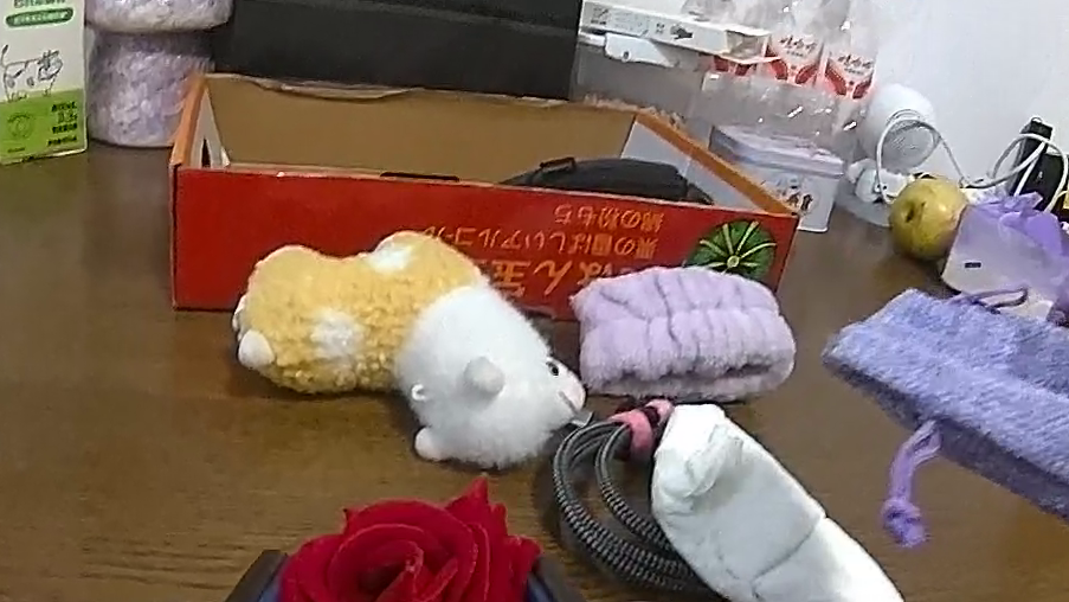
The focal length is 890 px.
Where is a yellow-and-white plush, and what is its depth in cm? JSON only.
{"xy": [403, 318], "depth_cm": 34.1}
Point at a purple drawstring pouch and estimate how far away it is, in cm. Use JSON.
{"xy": [1028, 403], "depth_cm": 14.9}
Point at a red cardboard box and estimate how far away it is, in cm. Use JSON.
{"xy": [429, 152], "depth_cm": 62.6}
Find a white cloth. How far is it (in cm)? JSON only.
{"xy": [725, 499], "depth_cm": 24.5}
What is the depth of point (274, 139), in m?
0.602
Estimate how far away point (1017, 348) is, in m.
0.176
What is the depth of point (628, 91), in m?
0.659
